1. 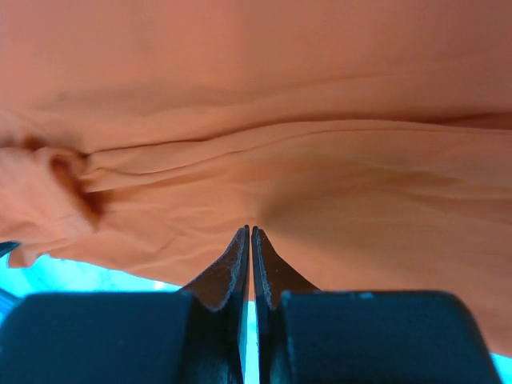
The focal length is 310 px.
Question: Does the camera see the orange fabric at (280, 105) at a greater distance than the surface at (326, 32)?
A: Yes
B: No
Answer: A

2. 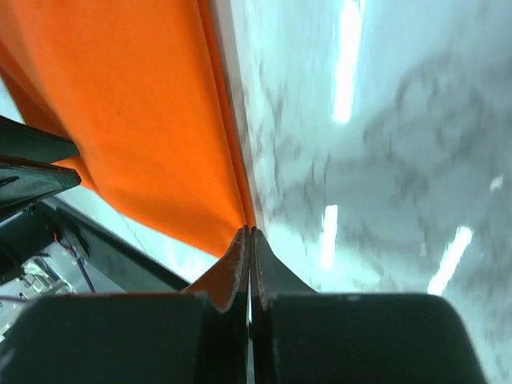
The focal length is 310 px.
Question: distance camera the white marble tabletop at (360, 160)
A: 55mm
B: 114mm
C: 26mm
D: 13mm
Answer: B

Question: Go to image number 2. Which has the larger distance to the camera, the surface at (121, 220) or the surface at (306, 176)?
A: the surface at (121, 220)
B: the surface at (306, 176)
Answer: A

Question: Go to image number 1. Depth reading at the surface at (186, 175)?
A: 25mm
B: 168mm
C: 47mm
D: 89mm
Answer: B

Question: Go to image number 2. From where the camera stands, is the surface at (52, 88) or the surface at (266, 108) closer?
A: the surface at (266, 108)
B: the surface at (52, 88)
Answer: A

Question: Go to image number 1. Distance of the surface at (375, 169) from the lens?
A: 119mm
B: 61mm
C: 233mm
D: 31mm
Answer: A

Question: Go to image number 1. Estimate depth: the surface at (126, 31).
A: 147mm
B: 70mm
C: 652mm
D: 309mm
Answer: A

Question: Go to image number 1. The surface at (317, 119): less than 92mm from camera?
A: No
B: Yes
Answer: A

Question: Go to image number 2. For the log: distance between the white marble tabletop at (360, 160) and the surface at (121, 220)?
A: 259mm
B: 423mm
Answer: A

